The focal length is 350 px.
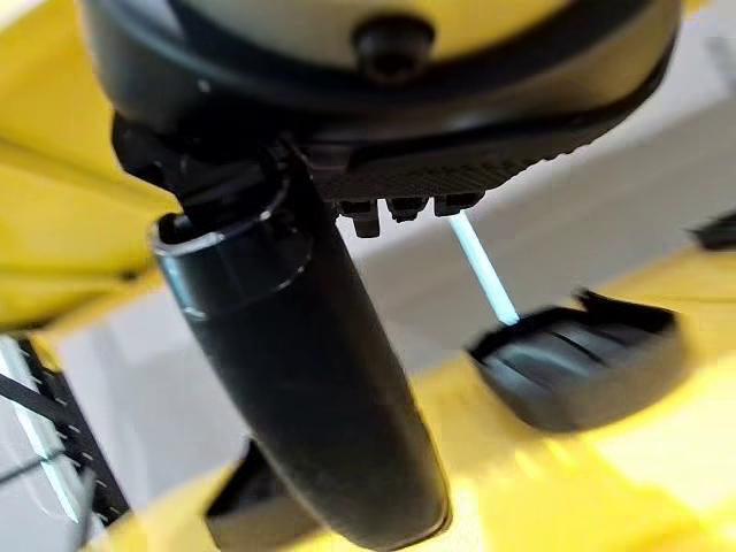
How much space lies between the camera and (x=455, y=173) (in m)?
0.070

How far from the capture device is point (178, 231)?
6.1 centimetres

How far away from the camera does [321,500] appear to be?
8.0 centimetres

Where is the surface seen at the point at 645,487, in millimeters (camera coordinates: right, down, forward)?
(139, 100, 170)

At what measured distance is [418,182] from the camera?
0.072 m

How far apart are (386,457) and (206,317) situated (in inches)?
1.94

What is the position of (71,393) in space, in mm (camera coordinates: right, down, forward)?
(-640, 231, 746)

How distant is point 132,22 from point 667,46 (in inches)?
2.94

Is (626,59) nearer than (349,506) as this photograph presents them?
Yes

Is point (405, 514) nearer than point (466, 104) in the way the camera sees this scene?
No

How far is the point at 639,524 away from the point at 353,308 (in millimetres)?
182

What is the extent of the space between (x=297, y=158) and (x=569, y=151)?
0.157ft

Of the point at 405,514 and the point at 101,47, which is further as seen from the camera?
the point at 405,514

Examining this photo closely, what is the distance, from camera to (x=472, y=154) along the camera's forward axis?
0.204ft

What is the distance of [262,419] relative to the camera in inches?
2.68

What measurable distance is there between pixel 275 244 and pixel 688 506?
21.1 centimetres

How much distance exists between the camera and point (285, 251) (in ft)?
0.198

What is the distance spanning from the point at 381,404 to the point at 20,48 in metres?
0.282

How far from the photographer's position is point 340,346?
0.221 ft

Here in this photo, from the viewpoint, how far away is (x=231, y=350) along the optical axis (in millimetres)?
62

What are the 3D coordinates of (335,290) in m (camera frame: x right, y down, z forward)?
(-0.006, 0.001, 0.067)
